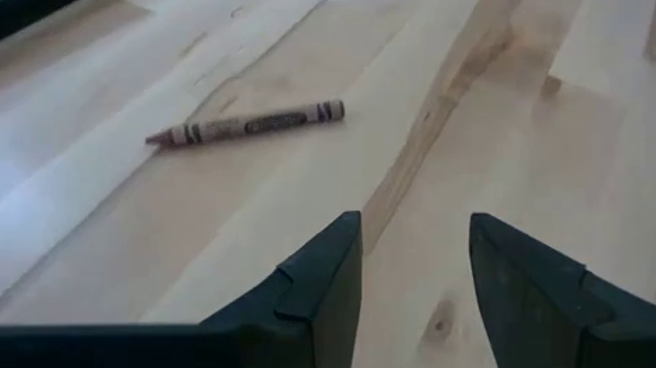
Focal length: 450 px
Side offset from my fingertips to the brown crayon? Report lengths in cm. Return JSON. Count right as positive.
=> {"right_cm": -7.1}
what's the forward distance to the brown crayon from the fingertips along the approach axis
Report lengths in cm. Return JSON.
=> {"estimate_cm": 10.7}
